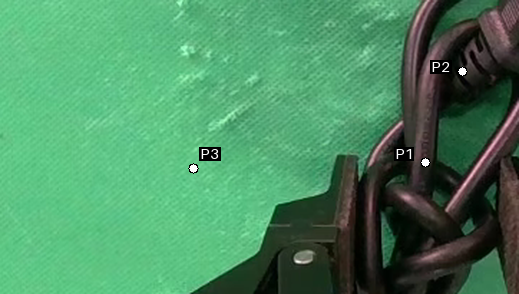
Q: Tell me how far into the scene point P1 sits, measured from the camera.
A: 5.8 inches
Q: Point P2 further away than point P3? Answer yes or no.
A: No
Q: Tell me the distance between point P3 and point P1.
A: 2.8 inches
